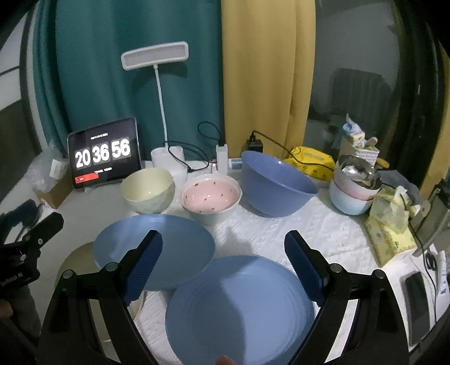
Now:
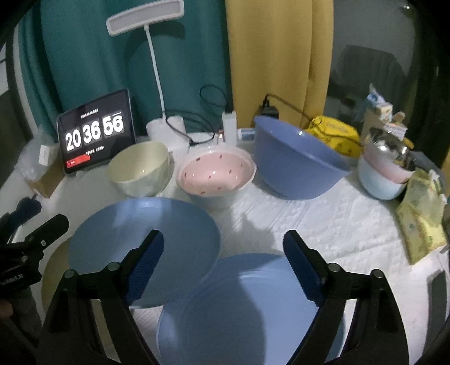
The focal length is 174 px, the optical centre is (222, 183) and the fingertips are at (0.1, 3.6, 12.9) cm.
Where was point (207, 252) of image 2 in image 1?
[205, 254]
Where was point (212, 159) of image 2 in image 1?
[207, 185]
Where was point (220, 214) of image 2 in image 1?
[214, 228]
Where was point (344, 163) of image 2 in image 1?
[315, 188]
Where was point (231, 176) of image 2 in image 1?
[222, 199]
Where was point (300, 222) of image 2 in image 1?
[277, 234]
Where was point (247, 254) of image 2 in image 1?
[236, 256]
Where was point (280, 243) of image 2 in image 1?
[262, 249]
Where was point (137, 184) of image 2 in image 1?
[147, 203]
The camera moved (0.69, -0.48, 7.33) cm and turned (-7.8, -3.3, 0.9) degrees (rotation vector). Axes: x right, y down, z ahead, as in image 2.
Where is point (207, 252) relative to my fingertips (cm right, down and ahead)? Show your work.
Match in image 1: (205, 254)
Lens distortion: small
Corrected for the turn = (205, 254) rotated by (7.8, 3.3, -0.9) degrees = (216, 228)
Disparity in y = 228 - 252 = -24 px
Pixels from centre = 228 - 183 = 45 px
Depth = (focal length × move down - pixels from centre × move ahead) / disparity = (174 × (-0.48) - 45 × 7.33) / (-24) = (-83.52 - 329.85) / (-24) = -413.37 / (-24) = 17.2 cm
Right of the camera ≈ -1.6 cm
Down from the camera ≈ 7.3 cm
Offset = (right, down, depth) - fingertips = (-1.6, 7.3, 17.2) - (0.1, 3.6, 12.9) = (-1.7, 3.7, 4.3) cm
Between the fingers? no
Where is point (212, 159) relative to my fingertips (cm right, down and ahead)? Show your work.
Match in image 1: (207, 185)
Lens distortion: small
Corrected for the turn = (207, 185) rotated by (7.8, 3.3, -0.9) degrees = (217, 161)
Disparity in x = 217 - 212 = 5 px, too small to triangulate
Depth by eye ≈ 30.0 cm
Right of the camera = (x - centre x) × depth / focal length = (212 - 222) × 30.0 / 174 = -1.7 cm
Down from the camera = (y - centre y) × depth / focal length = (159 - 183) × 30.0 / 174 = -4.1 cm
Offset = (right, down, depth) - fingertips = (-1.7, -4.1, 30.0) - (0.1, 3.6, 12.9) = (-1.8, -7.7, 17.1) cm
Between the fingers? no
